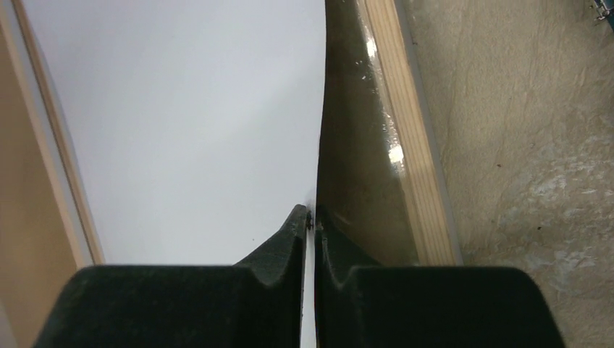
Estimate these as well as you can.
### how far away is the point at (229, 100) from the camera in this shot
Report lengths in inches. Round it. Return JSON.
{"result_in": 8}

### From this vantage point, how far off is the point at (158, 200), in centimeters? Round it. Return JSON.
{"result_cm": 25}

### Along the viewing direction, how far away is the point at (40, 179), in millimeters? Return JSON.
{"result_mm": 340}

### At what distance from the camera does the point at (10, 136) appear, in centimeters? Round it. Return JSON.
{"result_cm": 35}

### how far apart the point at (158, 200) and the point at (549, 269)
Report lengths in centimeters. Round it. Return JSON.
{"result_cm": 25}

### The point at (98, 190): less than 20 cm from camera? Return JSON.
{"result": false}

